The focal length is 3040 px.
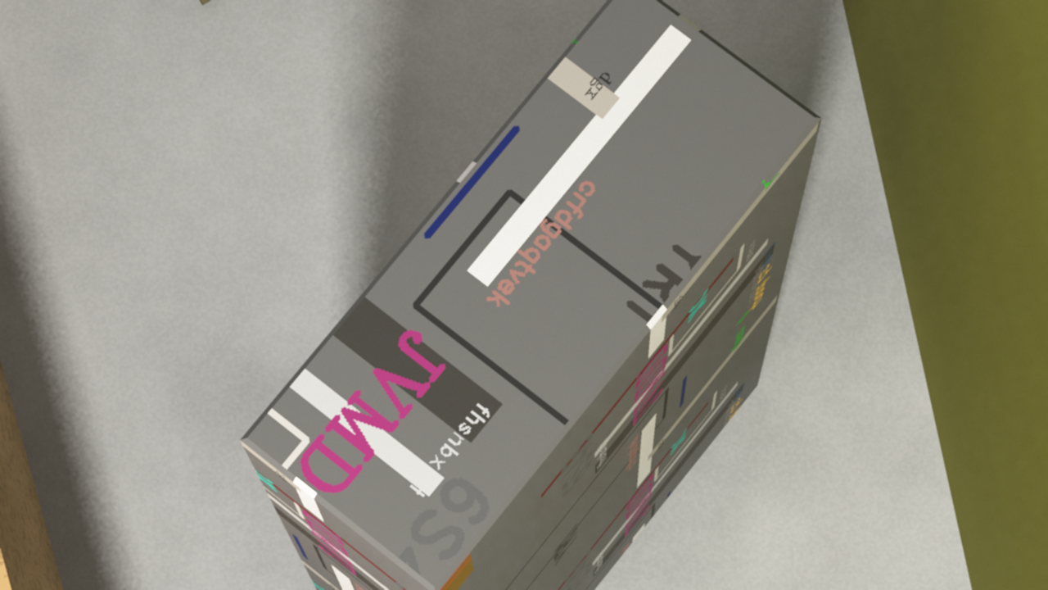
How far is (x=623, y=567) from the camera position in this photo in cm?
60.0

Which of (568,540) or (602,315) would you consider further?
(568,540)

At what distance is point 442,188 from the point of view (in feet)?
2.037

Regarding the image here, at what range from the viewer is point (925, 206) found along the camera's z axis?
571 millimetres

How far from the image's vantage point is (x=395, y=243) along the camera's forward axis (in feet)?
2.028

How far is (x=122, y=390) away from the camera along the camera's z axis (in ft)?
2.005

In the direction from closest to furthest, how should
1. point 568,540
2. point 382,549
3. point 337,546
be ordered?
point 382,549 < point 337,546 < point 568,540

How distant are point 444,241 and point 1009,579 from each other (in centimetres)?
16.1

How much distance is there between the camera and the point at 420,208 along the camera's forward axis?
62.0 cm

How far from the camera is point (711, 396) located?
0.553 meters

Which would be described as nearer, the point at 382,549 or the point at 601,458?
the point at 382,549

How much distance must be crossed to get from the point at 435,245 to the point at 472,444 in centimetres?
3.0

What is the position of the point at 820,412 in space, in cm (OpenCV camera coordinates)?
(5.9, 2.3, 60.7)

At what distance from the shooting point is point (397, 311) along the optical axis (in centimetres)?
43.7

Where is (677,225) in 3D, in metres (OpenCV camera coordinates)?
(0.022, -0.010, 0.440)

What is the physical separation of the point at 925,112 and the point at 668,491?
9.4cm

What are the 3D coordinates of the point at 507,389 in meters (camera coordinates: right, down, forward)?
(-0.002, 0.013, 0.434)

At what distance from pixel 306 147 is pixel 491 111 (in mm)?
39

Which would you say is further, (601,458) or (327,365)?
(601,458)

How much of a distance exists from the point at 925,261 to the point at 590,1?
9.6 centimetres

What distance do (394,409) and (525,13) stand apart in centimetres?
21.1

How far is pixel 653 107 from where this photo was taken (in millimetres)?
444

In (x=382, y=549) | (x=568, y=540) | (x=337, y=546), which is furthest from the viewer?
(x=568, y=540)
